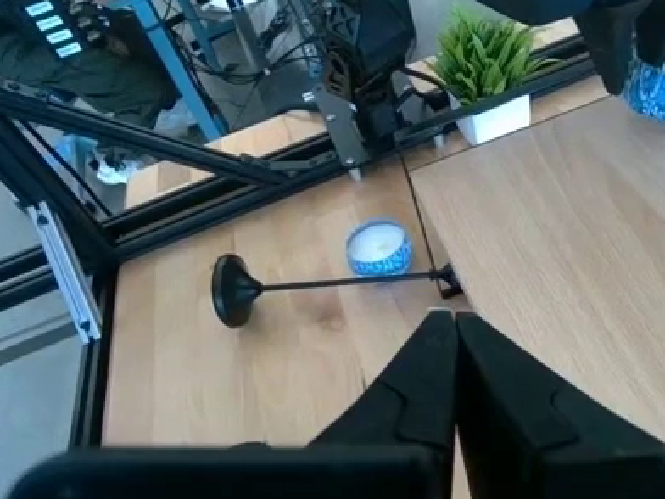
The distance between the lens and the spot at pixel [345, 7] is 51.8 cm.
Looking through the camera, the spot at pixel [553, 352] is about 26.2 cm away.
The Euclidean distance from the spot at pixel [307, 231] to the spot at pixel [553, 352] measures 38.3 cm.
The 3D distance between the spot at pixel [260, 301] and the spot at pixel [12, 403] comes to 159.0 cm.
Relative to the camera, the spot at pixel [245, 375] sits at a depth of 50.7 cm.
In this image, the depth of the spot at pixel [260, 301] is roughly 56.5 cm.
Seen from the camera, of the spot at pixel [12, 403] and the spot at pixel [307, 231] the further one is the spot at pixel [12, 403].
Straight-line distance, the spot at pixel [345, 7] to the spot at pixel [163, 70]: 172.9 cm.
